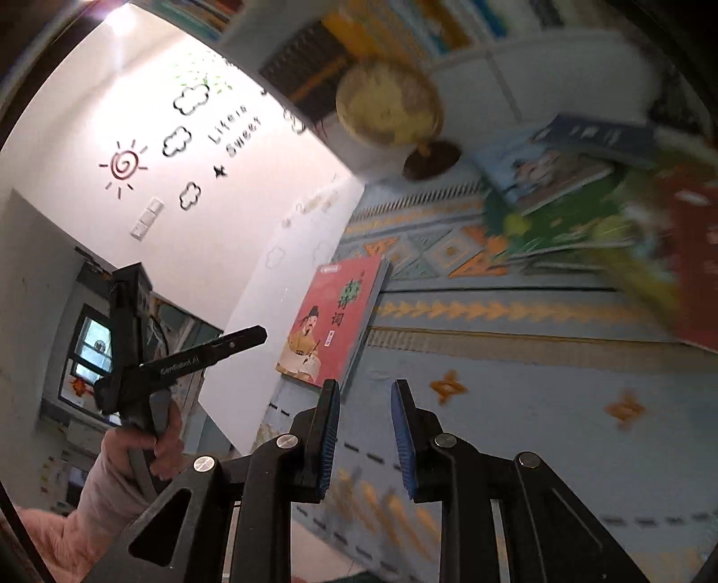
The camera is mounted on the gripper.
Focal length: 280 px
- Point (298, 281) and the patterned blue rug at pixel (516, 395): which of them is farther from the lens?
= point (298, 281)
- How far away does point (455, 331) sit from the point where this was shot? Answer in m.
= 0.307
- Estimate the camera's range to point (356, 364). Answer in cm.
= 37.8
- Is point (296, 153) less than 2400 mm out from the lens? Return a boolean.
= True
